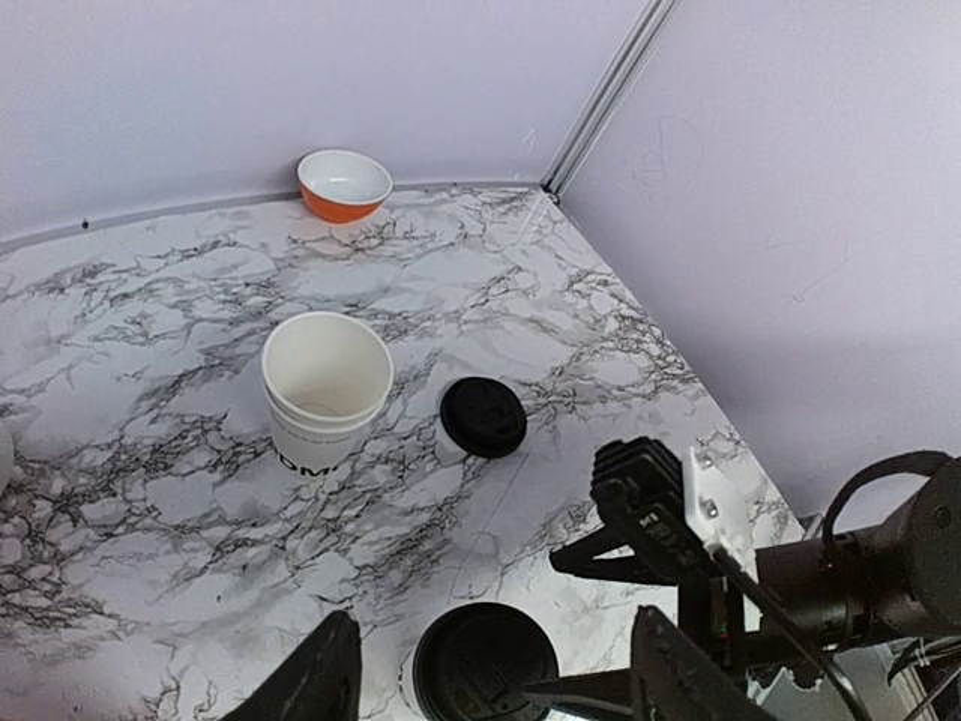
Relative to the gripper's fingertips, the closer of the black lid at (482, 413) and the cup is the cup.
Pushing the black lid to the marble moves it, in depth from the camera, closer
In the image, the black lid is, relative to the marble, on the right.
Vertical direction in the photo, the cup to the marble: down.
